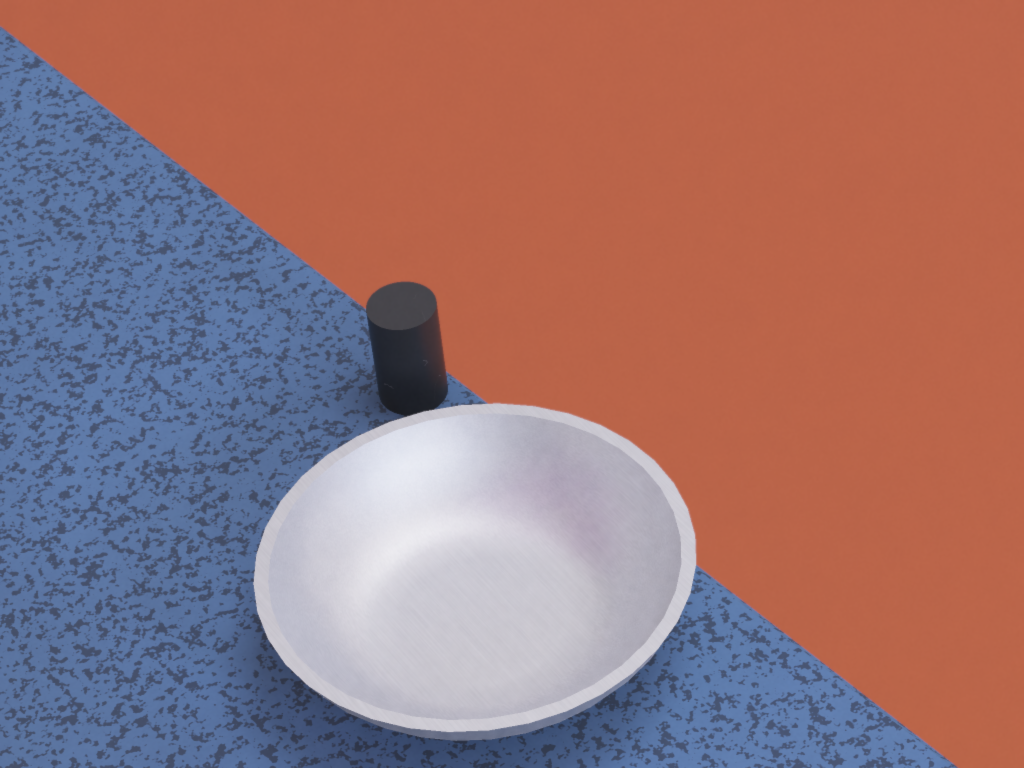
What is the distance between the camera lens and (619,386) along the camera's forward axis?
63.54 inches

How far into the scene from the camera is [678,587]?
65.2 cm

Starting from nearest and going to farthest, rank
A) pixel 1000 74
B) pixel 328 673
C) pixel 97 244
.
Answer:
pixel 328 673 → pixel 97 244 → pixel 1000 74

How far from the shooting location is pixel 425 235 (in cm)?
170.8

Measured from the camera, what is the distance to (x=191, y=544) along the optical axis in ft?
2.308

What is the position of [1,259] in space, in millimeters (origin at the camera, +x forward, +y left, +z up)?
(777, 123, 30)

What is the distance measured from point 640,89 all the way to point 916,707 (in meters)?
0.466

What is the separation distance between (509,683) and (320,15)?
1226 mm

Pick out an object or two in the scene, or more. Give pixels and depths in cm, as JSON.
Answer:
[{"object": "cap", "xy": [407, 348], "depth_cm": 71.2}]

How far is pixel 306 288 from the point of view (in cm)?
76.0

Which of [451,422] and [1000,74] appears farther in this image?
[1000,74]

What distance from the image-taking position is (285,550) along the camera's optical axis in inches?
26.51

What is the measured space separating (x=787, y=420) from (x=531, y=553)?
909 mm

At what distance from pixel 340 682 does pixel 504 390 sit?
965 mm

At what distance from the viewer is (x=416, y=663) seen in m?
0.668

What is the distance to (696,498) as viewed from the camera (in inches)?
61.19

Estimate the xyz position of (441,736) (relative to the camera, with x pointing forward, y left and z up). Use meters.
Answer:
(0.635, 0.014, -0.069)
